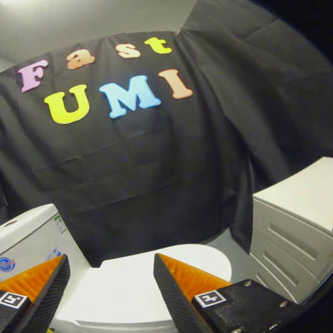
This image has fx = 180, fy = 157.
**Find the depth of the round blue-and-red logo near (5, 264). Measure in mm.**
194 millimeters

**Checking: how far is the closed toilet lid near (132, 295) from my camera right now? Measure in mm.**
351 millimeters

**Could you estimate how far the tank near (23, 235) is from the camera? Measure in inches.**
11.7 inches

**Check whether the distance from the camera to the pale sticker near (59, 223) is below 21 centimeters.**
no

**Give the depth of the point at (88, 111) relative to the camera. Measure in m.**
1.014 meters

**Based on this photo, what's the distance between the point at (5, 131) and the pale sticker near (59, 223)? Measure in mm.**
912 millimeters

